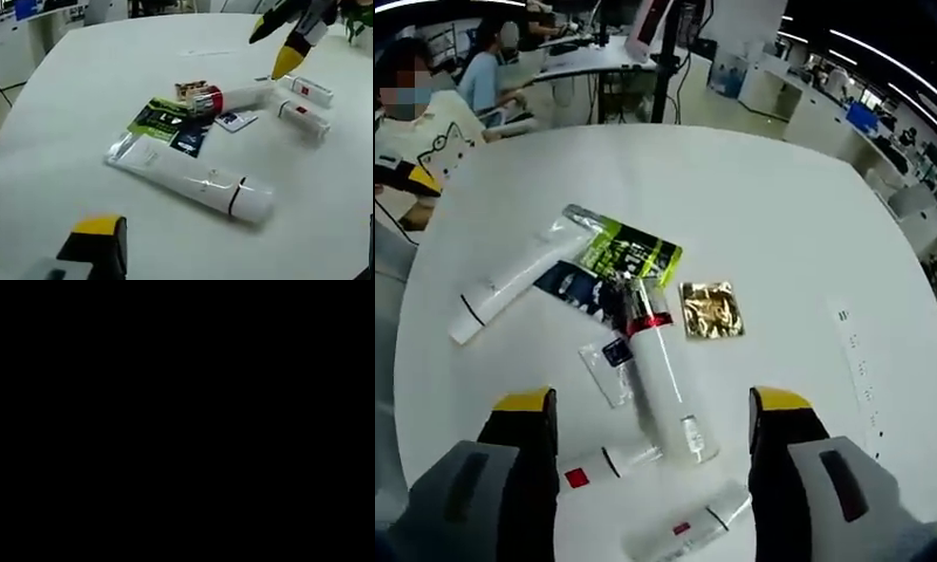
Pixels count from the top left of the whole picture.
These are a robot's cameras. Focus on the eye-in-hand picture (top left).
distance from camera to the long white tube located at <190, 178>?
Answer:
0.240 m
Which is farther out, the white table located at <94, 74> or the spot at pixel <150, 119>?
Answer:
the white table located at <94, 74>
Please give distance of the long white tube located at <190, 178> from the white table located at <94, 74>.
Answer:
0.399 m
